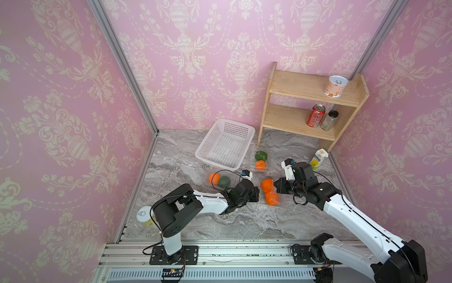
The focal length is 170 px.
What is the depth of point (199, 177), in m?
1.00
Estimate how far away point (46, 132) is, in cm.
53.8
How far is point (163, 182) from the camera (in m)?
0.98
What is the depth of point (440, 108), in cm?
57.7
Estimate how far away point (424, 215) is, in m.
0.61
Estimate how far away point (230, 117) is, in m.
1.19
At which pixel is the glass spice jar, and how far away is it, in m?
(328, 122), 0.891 m
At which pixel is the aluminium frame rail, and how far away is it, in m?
(217, 261), 0.742 m
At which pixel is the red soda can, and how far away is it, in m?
(315, 115), 0.883 m
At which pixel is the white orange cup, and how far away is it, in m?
(336, 85), 0.718 m
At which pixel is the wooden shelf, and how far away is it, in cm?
(277, 118), 99.7 cm
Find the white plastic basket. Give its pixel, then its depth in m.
(227, 143), 1.142 m
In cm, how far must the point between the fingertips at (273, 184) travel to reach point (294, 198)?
12.8
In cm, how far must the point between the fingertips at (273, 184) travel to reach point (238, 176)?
17.2
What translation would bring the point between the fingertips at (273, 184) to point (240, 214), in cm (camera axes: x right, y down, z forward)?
-15.3, 15.9, 5.1
